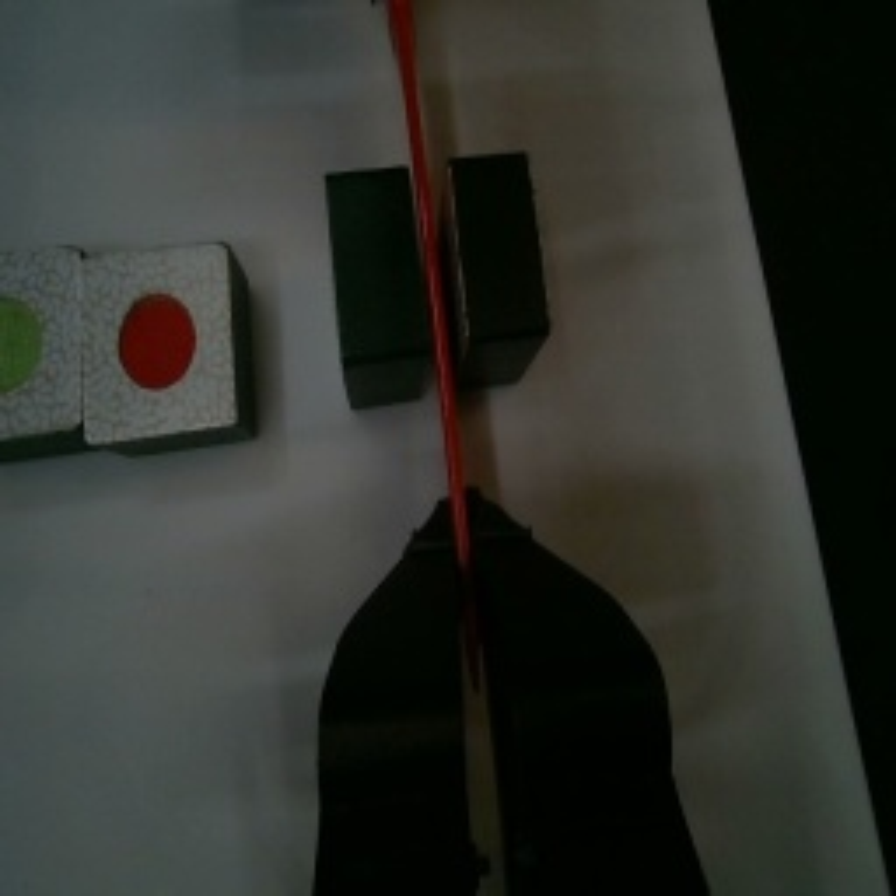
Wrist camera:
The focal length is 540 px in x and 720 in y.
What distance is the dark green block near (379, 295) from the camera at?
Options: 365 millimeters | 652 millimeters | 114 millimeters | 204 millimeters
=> 114 millimeters
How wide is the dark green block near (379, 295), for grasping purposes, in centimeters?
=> 1.8 centimeters
